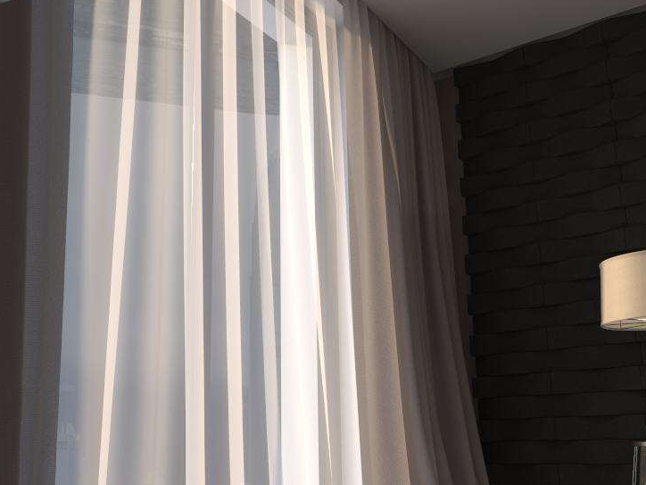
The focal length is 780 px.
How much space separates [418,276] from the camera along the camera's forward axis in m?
3.54

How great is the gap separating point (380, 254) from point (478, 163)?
0.98 m

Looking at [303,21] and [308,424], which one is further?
[303,21]

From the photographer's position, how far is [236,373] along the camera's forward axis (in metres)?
2.28

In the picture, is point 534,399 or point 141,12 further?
point 534,399

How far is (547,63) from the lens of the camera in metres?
3.74

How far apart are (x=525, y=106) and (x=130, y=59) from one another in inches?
90.4

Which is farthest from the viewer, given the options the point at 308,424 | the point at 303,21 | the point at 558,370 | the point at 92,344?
the point at 558,370

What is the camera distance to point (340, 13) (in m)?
3.54

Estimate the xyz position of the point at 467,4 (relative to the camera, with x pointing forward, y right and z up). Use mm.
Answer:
(3466, 646, 1061)

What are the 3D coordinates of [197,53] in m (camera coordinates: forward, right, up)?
(2.32, -0.36, 0.55)

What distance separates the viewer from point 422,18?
3583mm

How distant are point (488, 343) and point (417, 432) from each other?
0.79 metres

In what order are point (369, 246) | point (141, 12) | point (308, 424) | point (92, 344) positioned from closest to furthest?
point (92, 344) → point (141, 12) → point (308, 424) → point (369, 246)

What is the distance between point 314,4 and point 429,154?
1.10 m

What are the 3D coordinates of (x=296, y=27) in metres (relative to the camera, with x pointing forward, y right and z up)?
(2.94, -0.10, 0.80)

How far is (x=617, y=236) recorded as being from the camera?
3370mm

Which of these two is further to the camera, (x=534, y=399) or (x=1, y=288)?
(x=534, y=399)

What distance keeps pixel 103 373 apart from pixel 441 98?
281cm

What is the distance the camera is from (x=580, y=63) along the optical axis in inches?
143

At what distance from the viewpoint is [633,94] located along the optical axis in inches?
135

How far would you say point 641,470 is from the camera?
2566mm

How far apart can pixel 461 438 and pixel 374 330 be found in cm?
68
